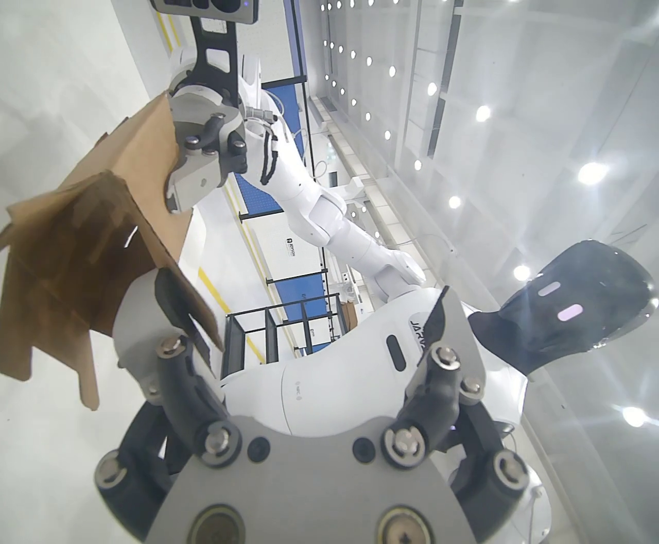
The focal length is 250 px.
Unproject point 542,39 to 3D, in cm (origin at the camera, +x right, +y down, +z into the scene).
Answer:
(256.0, -265.1, 238.4)

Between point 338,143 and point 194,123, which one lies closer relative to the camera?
point 194,123

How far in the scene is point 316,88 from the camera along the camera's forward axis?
6241 millimetres

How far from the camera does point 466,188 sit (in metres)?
3.953

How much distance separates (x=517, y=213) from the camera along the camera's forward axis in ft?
10.747

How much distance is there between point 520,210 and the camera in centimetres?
323.4

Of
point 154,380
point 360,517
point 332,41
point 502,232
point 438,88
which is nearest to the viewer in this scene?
point 360,517

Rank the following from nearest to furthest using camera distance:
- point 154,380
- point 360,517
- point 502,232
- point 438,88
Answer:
point 360,517, point 154,380, point 502,232, point 438,88

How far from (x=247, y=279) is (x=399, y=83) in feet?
15.855

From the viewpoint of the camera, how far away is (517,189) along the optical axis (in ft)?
10.507

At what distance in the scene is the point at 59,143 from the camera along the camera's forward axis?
0.260 meters

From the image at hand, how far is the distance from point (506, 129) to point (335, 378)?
4238 millimetres

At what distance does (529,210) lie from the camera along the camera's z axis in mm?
3129

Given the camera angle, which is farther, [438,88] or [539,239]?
[438,88]

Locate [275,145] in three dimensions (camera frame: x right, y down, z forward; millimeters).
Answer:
(-44, -144, 268)

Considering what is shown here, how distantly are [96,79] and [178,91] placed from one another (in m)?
0.281

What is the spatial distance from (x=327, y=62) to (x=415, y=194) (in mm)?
4052

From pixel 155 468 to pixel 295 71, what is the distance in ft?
9.978

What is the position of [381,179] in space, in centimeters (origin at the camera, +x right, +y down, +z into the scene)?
(163.0, -237.2, 600.1)

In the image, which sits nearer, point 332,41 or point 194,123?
point 194,123

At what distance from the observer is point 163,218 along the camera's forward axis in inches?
5.05

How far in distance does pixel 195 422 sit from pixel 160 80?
103.29 inches

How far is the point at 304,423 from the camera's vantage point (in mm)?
472
